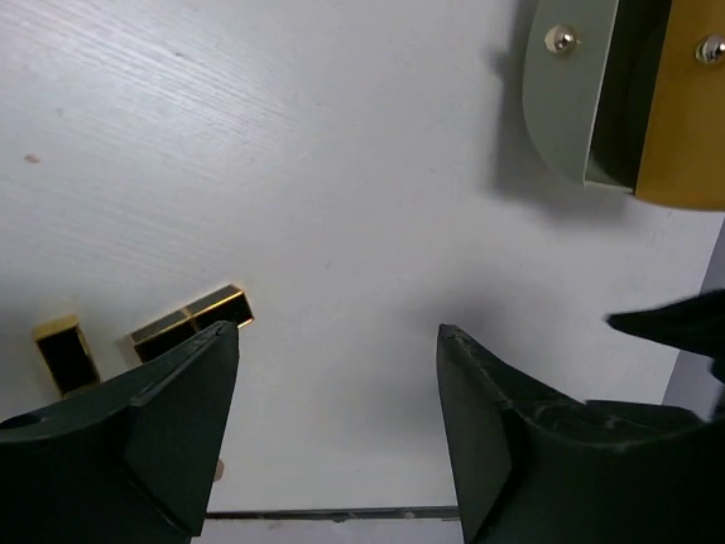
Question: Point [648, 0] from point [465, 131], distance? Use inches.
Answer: Roughly 8 inches

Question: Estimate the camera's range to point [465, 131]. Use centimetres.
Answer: Roughly 43 centimetres

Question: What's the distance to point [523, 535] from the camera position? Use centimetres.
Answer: Roughly 8 centimetres

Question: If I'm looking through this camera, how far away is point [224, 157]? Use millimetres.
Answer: Roughly 319 millimetres

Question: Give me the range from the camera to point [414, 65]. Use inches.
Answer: Roughly 15 inches

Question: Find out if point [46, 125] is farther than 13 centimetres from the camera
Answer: Yep

